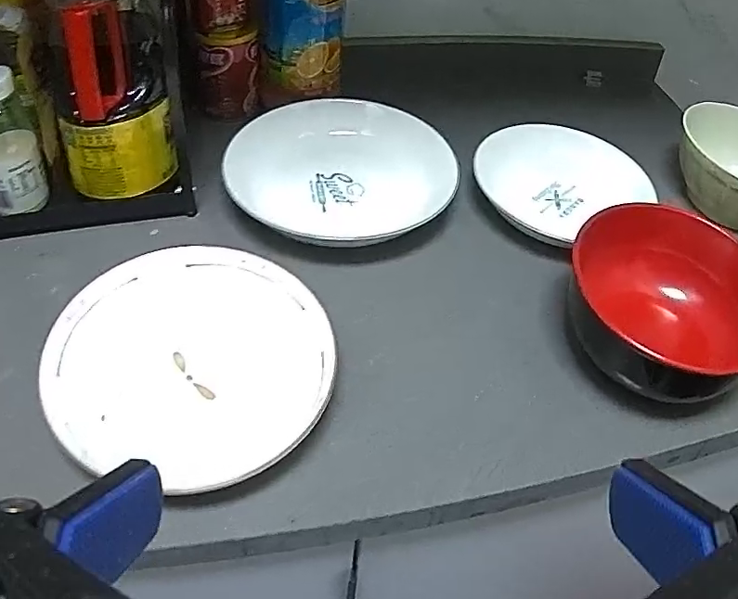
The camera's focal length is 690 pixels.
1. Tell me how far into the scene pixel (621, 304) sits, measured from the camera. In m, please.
0.503 meters
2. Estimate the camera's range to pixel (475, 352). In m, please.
0.487 meters
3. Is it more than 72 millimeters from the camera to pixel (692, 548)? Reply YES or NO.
YES
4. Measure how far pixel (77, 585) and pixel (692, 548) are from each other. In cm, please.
9.4 centimeters
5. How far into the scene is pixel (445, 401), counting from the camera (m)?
0.457 meters
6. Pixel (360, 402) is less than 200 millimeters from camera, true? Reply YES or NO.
NO
